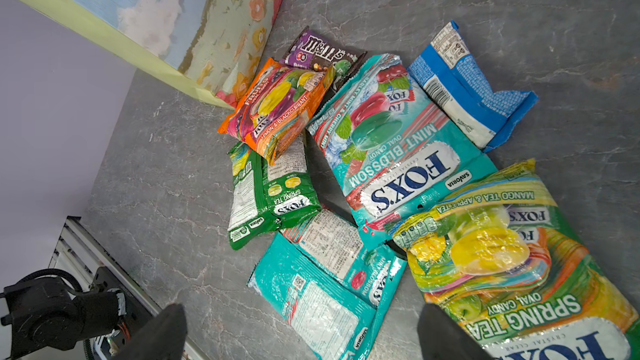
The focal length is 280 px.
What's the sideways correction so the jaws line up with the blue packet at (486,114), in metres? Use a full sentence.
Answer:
To be in line with the blue packet at (486,114), the fingertips should slide 0.162 m right.
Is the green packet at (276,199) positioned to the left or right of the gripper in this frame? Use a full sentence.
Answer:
To center on the green packet at (276,199), the arm must translate left.
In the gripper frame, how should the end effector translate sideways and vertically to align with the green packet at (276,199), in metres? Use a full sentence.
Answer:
To line the gripper up with the green packet at (276,199) in its own frame, it should move 0.027 m left and 0.082 m down.
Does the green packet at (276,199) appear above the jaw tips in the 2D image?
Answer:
Yes.
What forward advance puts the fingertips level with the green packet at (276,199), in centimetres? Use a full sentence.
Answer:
Counting only the direction the gripper points, the green packet at (276,199) is ahead of the jaw tips by 19.6 cm.
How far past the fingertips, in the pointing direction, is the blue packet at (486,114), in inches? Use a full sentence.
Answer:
The approach-axis offset between the TCP and the blue packet at (486,114) is 6.8 in.
